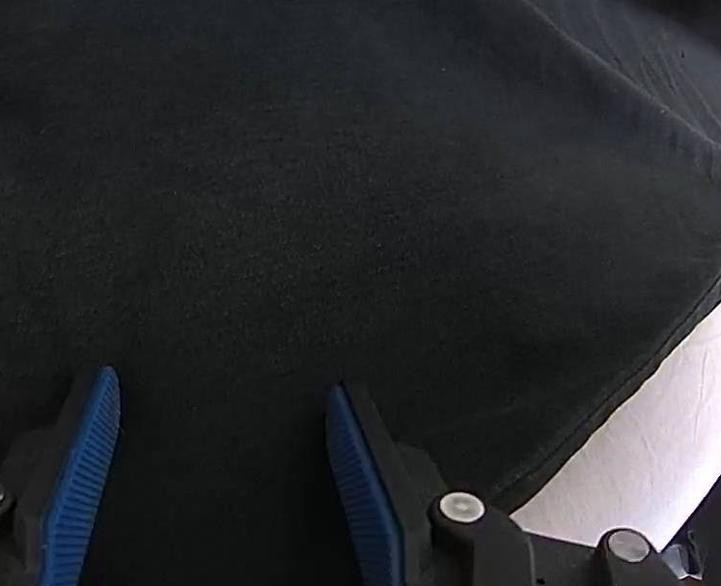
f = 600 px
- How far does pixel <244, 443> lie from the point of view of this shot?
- 118 millimeters.
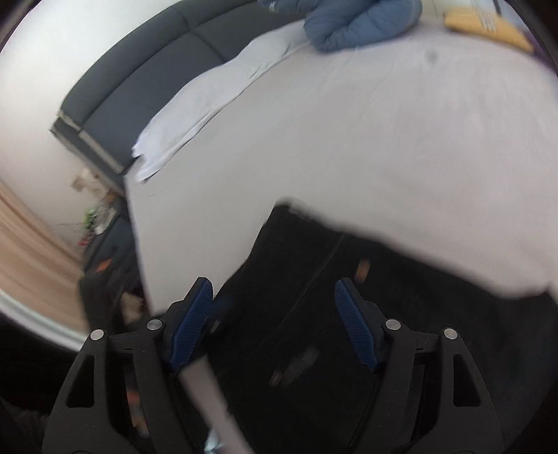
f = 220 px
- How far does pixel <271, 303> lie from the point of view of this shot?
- 209 millimeters.
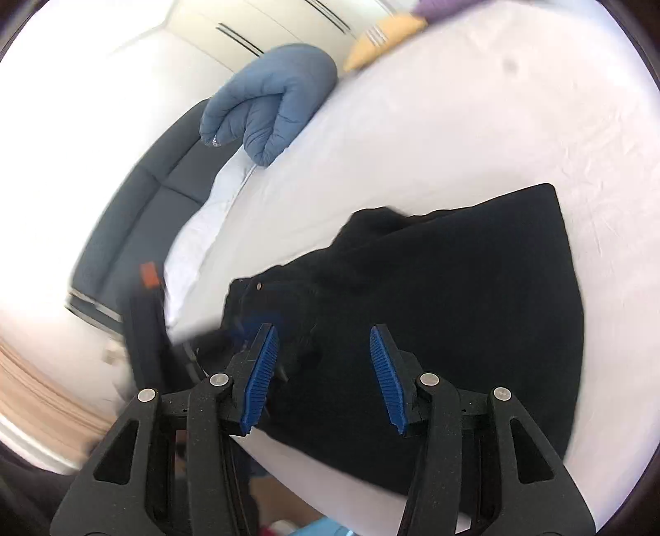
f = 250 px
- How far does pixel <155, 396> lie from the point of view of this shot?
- 62 millimeters.
